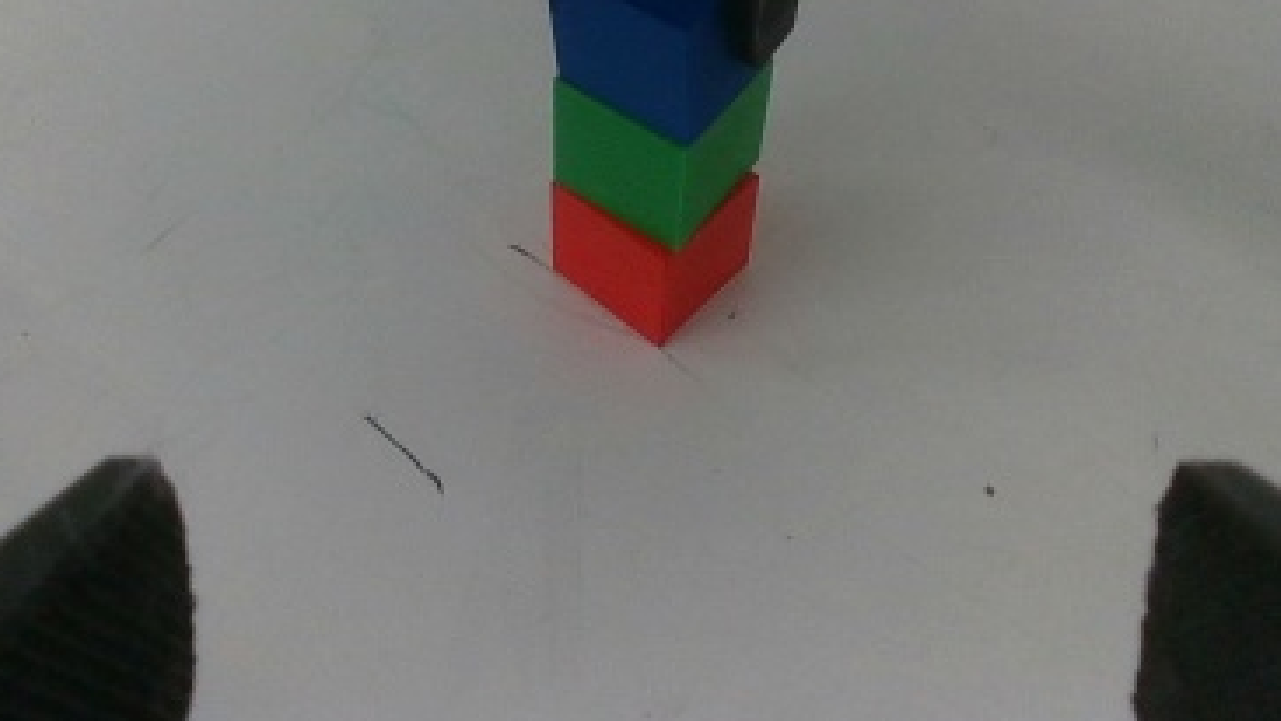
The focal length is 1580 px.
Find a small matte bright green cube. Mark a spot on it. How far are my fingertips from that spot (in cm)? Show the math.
Where the fingertips would meet: at (666, 577), depth: about 11.9 cm
Small matte bright green cube: at (656, 180), depth: about 48.6 cm
Forward = object depth - fingertip depth = 48.6 - 11.9 = 36.7 cm
Right of the fingertips: about 2.0 cm
Down from the fingertips: about -2.3 cm
Total distance = sqrt(forward^2 + right^2 + down^2) = sqrt(36.7^2 + 2.0^2 + (-2.3)^2) = 36.8 cm
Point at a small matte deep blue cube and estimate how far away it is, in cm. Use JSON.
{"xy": [642, 50], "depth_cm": 44.0}
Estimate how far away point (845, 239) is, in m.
0.573
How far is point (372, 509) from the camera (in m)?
0.498
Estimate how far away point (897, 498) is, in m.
0.504
